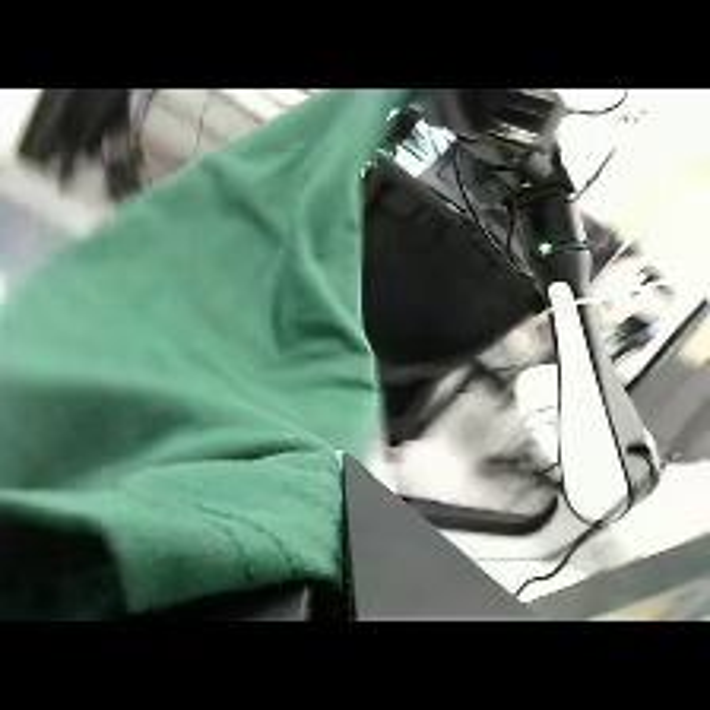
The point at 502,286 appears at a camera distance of 170 centimetres.
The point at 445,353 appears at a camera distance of 172 centimetres.
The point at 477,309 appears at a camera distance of 171 centimetres.
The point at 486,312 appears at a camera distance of 171 centimetres.
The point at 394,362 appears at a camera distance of 173 centimetres.
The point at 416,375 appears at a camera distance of 175 centimetres.
